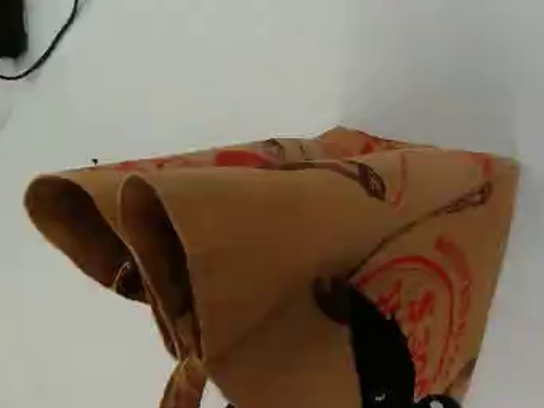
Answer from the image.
Pixel (530, 171) lies at roughly 30 centimetres from the camera.
A string stretched from pixel (446, 82) to pixel (69, 20) would measure 48 centimetres.
From where the picture was taken, pixel (533, 114) is about 29 centimetres away.
Pixel (496, 60) is at a depth of 30 centimetres.
Relative to the camera, pixel (512, 267) sits at a depth of 32 centimetres.
Between pixel (79, 132) and pixel (446, 82), the lens is nearest to pixel (446, 82).
From the viewpoint of this photo, pixel (69, 20) is 56 centimetres away.
